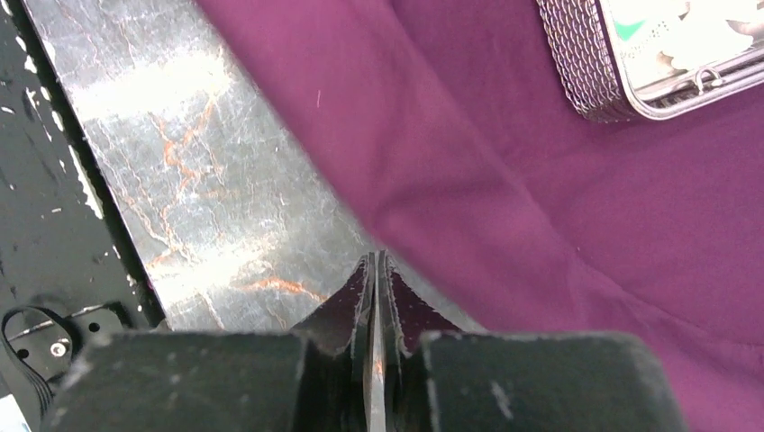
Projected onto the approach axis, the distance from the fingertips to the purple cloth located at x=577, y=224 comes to 4.0 inches.
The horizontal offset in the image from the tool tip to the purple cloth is 6.0 inches right.
